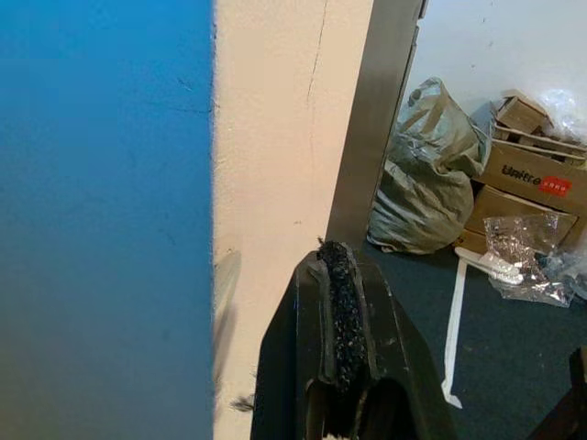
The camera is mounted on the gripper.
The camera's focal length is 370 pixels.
- Is it the spot at (x=340, y=383) or the spot at (x=222, y=220) that's closer to the camera? Tell me briefly.
- The spot at (x=340, y=383) is closer.
- Tell me how far it is between the spot at (x=340, y=383) and the spot at (x=574, y=133). Tell me briefly.
- approx 154.3 cm
- which of the spot at (x=574, y=133) and the spot at (x=392, y=412) does the camera see from farther away
Tell me briefly.
- My answer is the spot at (x=574, y=133).
- The spot at (x=279, y=340) further away than the spot at (x=223, y=104)? (yes/no)
- No.
